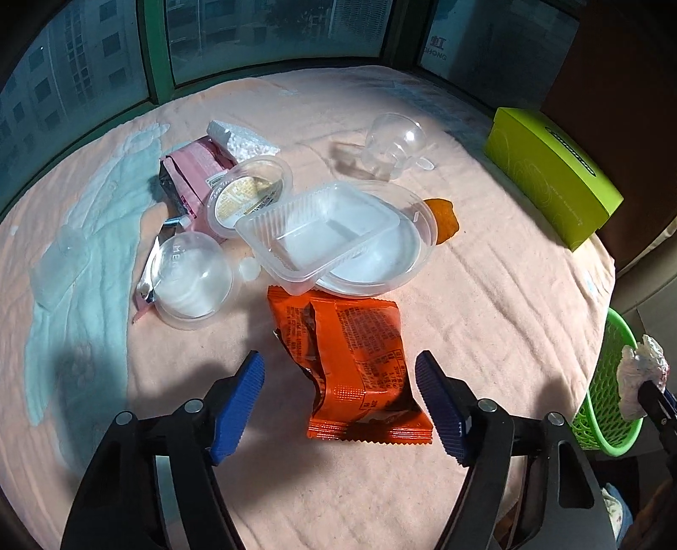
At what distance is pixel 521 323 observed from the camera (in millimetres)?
180

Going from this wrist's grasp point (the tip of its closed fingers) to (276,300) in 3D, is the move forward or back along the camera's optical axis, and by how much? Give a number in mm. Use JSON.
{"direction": "forward", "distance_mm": 20}

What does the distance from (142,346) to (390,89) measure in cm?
56.9

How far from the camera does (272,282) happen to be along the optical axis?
6.96 inches

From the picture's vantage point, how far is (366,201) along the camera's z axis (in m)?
0.180

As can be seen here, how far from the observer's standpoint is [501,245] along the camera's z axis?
220mm

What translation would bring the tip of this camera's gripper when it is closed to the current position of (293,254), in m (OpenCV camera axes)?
(-0.027, -0.055, 0.026)

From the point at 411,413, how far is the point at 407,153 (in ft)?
0.718

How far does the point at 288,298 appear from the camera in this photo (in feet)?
0.502

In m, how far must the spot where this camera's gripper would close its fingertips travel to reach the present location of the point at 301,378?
0.034

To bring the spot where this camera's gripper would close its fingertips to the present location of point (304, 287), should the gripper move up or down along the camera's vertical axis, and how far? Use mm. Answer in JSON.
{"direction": "up", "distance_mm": 35}

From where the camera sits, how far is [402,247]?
6.96 inches

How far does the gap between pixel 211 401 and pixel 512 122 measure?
16.33 inches

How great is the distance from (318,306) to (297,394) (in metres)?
0.054

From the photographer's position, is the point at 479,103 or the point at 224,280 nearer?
the point at 224,280

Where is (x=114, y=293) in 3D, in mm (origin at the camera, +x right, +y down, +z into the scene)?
(-185, 5, 156)

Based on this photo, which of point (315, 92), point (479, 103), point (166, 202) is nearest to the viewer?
point (166, 202)

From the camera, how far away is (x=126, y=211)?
0.643ft

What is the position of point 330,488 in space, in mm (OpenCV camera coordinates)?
(-4, 115, 118)

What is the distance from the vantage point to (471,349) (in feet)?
0.548

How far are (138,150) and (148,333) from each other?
0.946ft

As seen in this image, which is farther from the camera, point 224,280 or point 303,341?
point 224,280

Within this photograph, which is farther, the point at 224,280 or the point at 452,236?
the point at 452,236

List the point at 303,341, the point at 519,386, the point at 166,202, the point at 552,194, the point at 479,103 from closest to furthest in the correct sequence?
the point at 303,341, the point at 519,386, the point at 166,202, the point at 552,194, the point at 479,103

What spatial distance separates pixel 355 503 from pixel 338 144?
32.9 cm

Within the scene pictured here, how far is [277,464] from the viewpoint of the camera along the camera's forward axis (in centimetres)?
12.2

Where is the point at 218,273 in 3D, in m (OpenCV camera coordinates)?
(-0.081, -0.010, 0.163)
